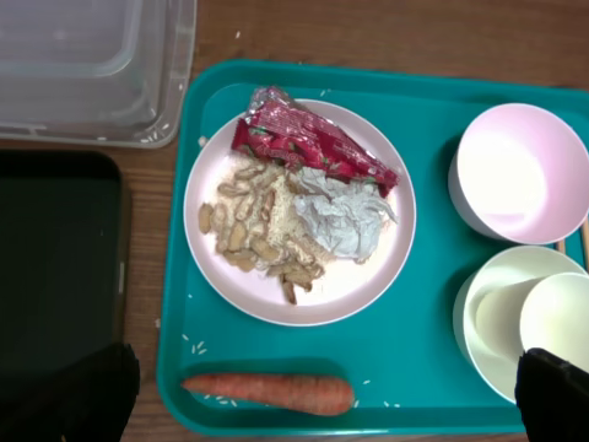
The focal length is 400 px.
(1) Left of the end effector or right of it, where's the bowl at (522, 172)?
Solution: right
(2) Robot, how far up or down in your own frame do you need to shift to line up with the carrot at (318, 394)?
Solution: It's 169 mm down.
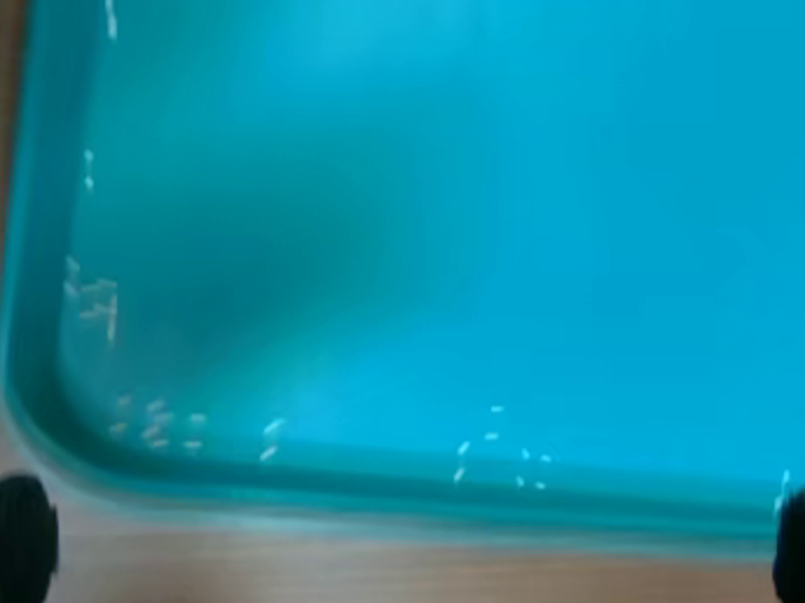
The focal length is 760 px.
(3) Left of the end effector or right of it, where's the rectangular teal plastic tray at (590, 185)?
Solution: right
